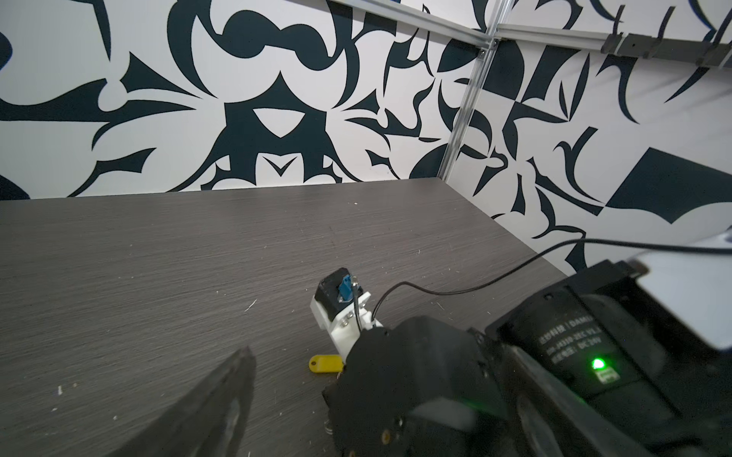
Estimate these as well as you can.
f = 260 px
Tell me the distance from the camera to the point at (165,246). Measure in cm. Roughly is fine. Just the number.

44

how far away is the point at (107,171) from the camera in this shot
Measure in cm. Roughly is fine. Just the number.

51

Roughly how far is the point at (107,171) from the point at (589,299) in the actual scene? Measure in cm. Roughly is fine. Just the number.

76

Give the range difference of the point at (390,138) relative to the point at (178,107). Measure in cm. Roughly is fine. Just the number.

29

